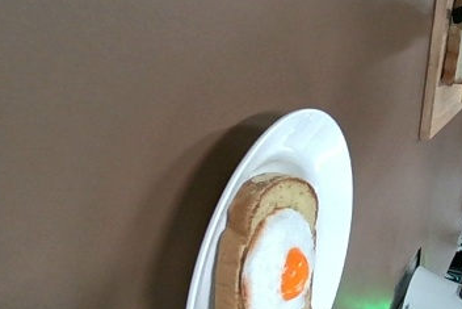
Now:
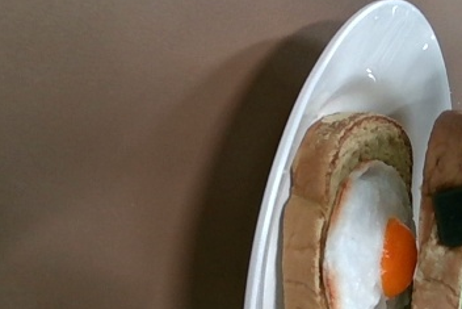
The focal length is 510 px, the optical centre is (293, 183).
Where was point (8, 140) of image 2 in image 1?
[76, 196]
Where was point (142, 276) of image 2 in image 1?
[130, 272]
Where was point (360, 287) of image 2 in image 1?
[266, 291]
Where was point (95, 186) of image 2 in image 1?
[113, 220]
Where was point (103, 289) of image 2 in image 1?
[109, 278]
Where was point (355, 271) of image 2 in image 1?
[263, 280]
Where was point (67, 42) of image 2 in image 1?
[109, 145]
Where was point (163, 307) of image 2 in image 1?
[140, 291]
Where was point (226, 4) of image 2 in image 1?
[196, 112]
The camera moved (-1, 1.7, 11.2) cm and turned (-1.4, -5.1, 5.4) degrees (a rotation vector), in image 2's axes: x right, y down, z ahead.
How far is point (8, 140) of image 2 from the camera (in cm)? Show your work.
In image 1: (76, 196)
Lens distortion: small
Corrected for the turn = (76, 196) rotated by (1.4, 5.1, -5.4) degrees = (129, 201)
Shift in x = 129 - 8 = 121 px
Pixels from centre = 129 - 293 = -164 px
Depth = (focal length · move right - pixels from centre · move ahead) / shift = (510 · (-1) - (-164) · 11.2) / 121 = (-510 - (-1836.8)) / 121 = 1326.8 / 121 = 11.0 cm
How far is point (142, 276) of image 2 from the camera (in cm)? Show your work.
In image 1: (130, 272)
Lens distortion: small
Corrected for the turn = (130, 272) rotated by (1.4, 5.1, -5.4) degrees = (187, 270)
Shift in x = 187 - 142 = 45 px
Pixels from centre = 187 - 293 = -106 px
Depth = (focal length · move right - pixels from centre · move ahead) / shift = (510 · (-1) - (-106) · 11.2) / 45 = (-510 - (-1187.2)) / 45 = 677.2 / 45 = 15.0 cm
